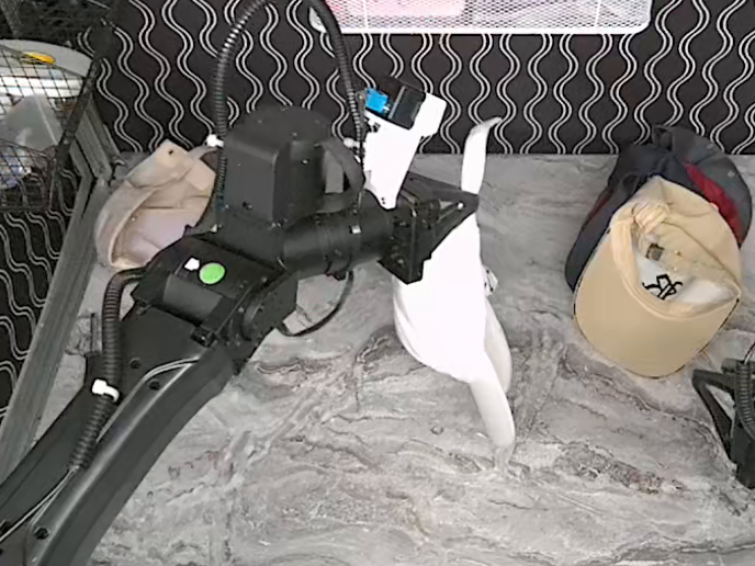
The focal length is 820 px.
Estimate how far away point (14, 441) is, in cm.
99.8
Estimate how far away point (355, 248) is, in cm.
60.2
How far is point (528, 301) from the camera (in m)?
1.072
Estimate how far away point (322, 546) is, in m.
0.875
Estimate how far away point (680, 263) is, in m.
1.005
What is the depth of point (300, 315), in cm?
105.3
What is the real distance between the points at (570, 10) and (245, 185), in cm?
52.1
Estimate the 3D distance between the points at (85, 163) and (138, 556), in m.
0.615
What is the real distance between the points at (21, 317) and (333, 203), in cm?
66.6
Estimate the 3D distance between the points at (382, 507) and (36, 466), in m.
0.512
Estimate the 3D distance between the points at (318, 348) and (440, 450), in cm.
20.6
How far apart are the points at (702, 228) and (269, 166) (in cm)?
66.6
